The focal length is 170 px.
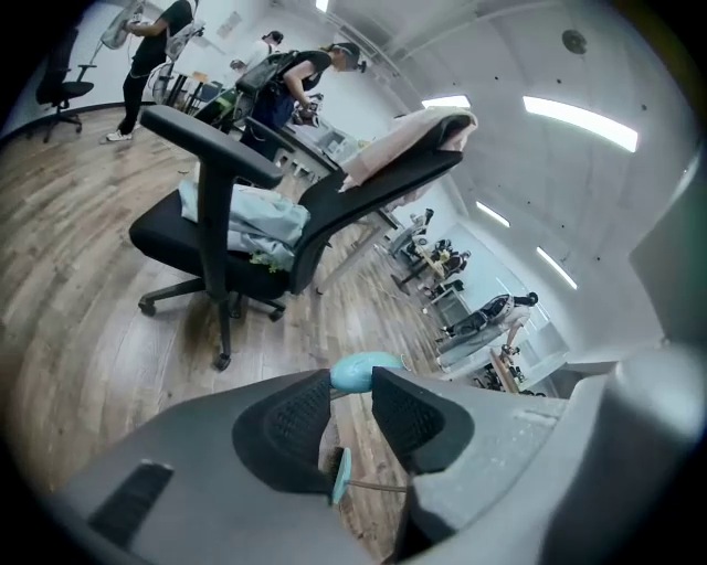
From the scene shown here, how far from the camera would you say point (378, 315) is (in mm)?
1768

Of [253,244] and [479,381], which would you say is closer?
[253,244]

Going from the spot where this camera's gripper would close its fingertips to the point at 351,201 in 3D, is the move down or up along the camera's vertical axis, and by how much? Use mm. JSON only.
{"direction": "up", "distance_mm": 261}

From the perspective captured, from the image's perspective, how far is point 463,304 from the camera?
400.0 centimetres

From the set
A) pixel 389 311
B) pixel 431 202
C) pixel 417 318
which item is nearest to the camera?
pixel 389 311

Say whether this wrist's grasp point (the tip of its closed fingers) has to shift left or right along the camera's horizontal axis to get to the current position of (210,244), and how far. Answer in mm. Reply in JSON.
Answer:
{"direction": "left", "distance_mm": 274}

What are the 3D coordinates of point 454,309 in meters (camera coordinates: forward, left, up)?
(4.498, -3.031, -0.721)

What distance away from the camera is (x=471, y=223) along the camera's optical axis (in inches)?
199.44

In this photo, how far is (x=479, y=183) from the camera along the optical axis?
4061mm

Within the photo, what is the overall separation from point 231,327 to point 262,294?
413 millimetres

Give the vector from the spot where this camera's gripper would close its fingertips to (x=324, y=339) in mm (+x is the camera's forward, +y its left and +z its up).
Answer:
(938, 188, -297)

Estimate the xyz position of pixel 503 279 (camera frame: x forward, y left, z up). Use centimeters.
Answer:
(381.4, -427.8, 15.8)

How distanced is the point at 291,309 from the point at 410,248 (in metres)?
5.60

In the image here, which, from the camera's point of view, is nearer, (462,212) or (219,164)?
(219,164)

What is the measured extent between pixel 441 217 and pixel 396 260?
115.40 inches

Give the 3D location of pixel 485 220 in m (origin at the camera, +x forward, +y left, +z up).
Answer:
(4.670, -4.584, 2.249)

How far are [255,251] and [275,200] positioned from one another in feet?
0.75

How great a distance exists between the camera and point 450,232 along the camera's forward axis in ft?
18.44

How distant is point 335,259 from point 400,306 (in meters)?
1.20

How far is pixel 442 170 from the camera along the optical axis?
0.28 m

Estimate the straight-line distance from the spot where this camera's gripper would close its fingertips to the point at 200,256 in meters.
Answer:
0.37

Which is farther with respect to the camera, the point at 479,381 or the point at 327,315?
the point at 479,381

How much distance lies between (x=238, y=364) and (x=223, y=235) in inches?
23.94

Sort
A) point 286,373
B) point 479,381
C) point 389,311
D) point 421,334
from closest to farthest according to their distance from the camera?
point 286,373 → point 389,311 → point 421,334 → point 479,381

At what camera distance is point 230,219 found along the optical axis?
1.154 ft

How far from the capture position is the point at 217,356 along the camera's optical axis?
1.820 feet

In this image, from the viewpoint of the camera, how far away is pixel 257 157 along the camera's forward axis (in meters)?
0.19
